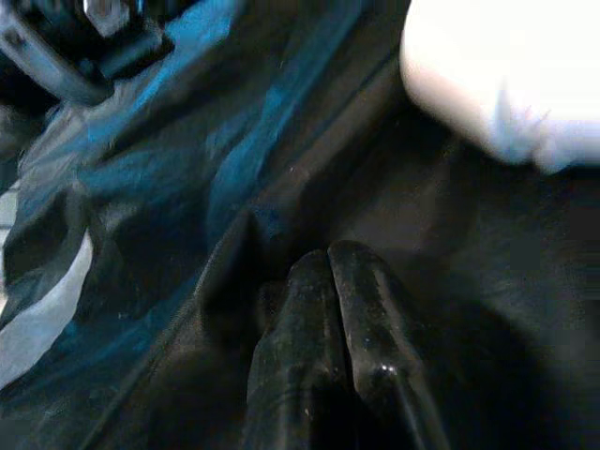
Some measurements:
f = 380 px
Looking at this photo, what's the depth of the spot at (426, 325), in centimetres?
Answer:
6.3 centimetres
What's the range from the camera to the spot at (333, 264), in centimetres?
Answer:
7.8 centimetres
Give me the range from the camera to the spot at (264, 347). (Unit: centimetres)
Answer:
6.2 centimetres
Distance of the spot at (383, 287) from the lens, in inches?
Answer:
2.7 inches
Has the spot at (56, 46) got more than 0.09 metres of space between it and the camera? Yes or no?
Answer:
yes
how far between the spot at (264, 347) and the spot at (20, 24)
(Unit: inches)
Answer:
5.4 inches
